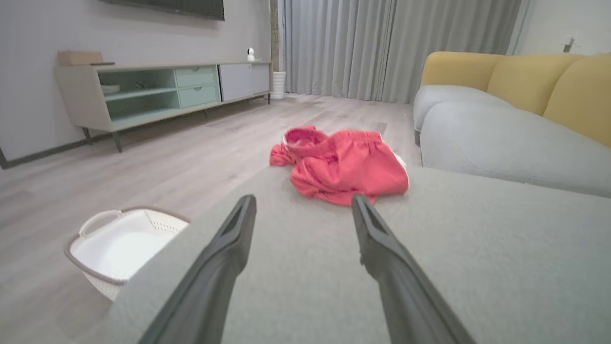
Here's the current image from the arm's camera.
Quick check: how far is the point at (260, 105) from the point at (38, 155) in inches?
roughly 81.8 in
What's the camera depth reading for the point at (331, 185) in inches?
roughly 13.7 in
So how far away from us is the point at (38, 155) in this picture in inches?
roughly 55.2 in
Need to know if the point at (490, 139) is further from the camera than the point at (391, 159).
yes
